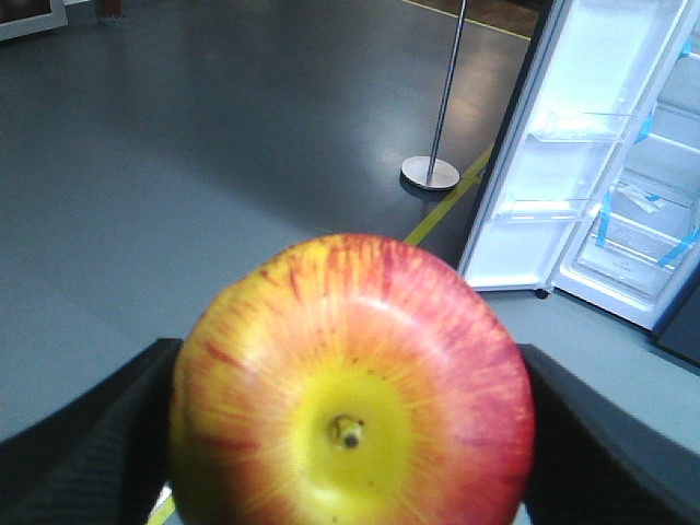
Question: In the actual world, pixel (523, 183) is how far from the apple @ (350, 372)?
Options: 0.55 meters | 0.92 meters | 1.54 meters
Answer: 1.54 meters

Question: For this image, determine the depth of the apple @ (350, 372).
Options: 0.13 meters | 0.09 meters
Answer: 0.09 meters

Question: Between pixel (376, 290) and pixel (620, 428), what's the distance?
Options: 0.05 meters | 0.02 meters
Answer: 0.05 meters

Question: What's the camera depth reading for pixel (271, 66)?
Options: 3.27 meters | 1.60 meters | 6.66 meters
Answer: 3.27 meters

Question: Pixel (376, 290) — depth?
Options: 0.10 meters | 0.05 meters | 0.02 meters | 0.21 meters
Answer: 0.10 meters

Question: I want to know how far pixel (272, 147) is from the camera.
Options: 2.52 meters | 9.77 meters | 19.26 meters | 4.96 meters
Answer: 2.52 meters

